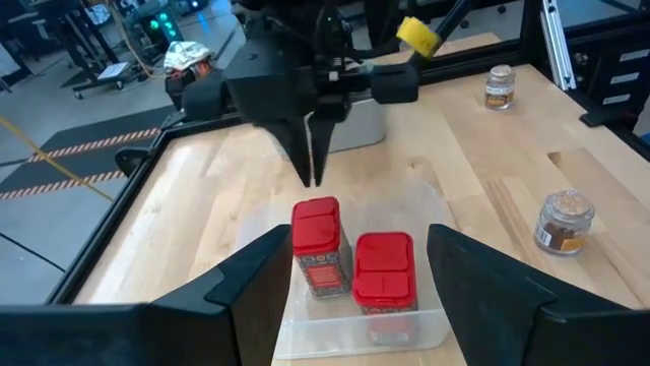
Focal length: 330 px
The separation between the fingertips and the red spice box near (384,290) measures 150 millimeters.
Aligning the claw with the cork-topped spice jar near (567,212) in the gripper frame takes 206 millimeters right and 68 millimeters down.
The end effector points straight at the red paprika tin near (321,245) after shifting 16 millimeters left and 88 millimeters down.
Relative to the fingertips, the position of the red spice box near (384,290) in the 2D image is lower.
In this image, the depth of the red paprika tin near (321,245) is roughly 281 millimeters.
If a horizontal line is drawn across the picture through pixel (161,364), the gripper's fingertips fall above it.
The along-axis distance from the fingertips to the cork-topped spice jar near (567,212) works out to 173 millimeters.
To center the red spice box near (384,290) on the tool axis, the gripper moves 31 millimeters right and 100 millimeters down.
